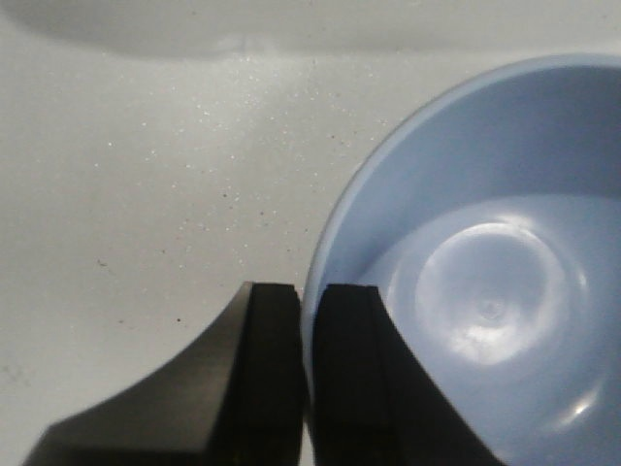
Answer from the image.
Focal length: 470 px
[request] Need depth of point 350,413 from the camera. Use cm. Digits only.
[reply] 7.3
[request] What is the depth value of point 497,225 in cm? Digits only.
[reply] 16.3
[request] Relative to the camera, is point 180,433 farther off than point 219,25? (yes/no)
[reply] No
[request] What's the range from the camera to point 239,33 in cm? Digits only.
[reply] 17.2
